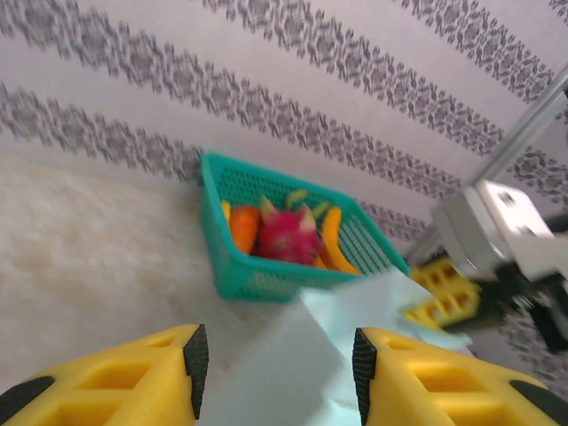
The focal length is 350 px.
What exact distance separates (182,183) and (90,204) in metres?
0.156

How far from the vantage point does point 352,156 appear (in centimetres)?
69.0

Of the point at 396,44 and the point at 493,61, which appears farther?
the point at 493,61

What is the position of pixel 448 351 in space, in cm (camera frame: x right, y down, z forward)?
(3.7, 2.9, 7.4)

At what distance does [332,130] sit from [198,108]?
0.243 metres

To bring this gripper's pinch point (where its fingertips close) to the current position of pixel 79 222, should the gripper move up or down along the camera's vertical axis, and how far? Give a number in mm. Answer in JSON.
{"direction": "up", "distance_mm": 26}

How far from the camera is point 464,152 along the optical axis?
77.0cm

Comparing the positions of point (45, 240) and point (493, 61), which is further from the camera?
point (493, 61)

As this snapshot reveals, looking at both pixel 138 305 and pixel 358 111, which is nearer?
pixel 138 305

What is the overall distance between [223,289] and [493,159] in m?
0.695

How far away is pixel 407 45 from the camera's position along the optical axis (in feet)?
1.897

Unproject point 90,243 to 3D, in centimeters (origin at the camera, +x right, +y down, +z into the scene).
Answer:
(-24.2, 3.6, 44.7)

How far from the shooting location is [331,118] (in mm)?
622

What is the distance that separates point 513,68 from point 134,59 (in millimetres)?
684

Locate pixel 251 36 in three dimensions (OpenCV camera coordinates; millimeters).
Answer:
(-38, -258, 501)

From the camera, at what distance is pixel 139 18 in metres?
0.447

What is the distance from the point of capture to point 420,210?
85.2 centimetres

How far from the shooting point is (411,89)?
633 mm

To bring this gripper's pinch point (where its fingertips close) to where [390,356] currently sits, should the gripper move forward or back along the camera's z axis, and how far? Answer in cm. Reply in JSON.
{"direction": "back", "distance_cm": 2.2}

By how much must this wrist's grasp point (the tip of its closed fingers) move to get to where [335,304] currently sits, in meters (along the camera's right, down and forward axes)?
(0.030, 0.013, 0.091)

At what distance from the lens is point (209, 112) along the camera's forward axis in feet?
1.806

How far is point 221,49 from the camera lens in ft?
1.637

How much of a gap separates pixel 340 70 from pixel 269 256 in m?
0.325

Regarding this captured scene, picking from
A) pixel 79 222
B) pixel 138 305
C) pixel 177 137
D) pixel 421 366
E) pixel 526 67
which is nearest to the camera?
pixel 421 366

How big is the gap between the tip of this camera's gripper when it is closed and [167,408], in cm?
3.6

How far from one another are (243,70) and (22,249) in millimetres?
376

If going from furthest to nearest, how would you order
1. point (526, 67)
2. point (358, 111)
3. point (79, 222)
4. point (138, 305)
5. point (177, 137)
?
point (526, 67), point (358, 111), point (177, 137), point (79, 222), point (138, 305)
